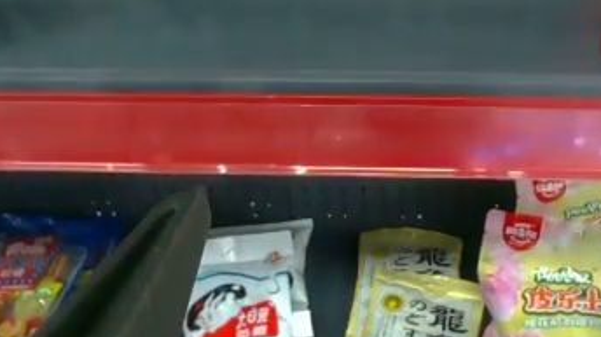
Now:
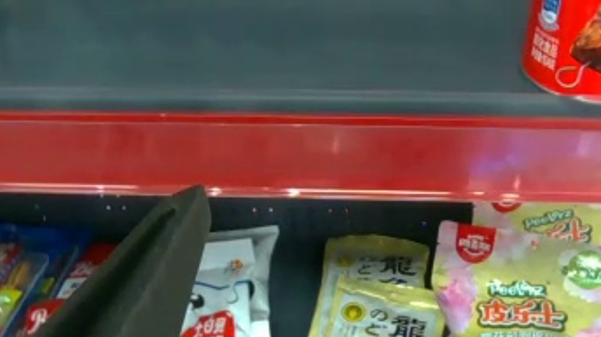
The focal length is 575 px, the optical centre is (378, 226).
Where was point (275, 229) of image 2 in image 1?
[309, 222]
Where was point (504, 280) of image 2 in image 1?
[550, 267]
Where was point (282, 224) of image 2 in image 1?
[322, 216]
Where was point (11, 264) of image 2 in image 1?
[50, 257]
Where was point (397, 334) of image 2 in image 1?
[436, 323]
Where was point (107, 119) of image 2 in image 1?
[217, 100]
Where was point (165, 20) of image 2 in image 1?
[249, 8]
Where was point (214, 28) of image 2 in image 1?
[299, 16]
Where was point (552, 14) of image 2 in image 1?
out of view
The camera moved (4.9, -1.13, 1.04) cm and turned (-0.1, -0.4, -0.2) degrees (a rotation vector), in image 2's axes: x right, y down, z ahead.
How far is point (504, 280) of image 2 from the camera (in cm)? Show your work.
In image 1: (550, 267)
Lens distortion: small
Without the rotation = (550, 267) rotated by (0.1, 0.4, 0.2) degrees = (554, 267)
Shift in x = 554 − 504 = 50 px
Pixels from centre = 554 − 378 = 176 px
Depth = (focal length × move right − pixels from centre × move ahead) / shift = (575 × 4.9 − 176 × 1.04) / 50 = (2817.5 − 183.04) / 50 = 2634.46 / 50 = 52.7 cm
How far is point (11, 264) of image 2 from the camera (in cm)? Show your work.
In image 1: (50, 257)
Lens distortion: small
Without the rotation = (50, 257) rotated by (0.1, 0.4, 0.2) degrees = (55, 255)
Shift in x = 55 − 11 = 44 px
Pixels from centre = 55 − 378 = -323 px
Depth = (focal length × move right − pixels from centre × move ahead) / shift = (575 × 4.9 − (-323) × 1.04) / 44 = (2817.5 − (-335.92)) / 44 = 3153.42 / 44 = 71.7 cm
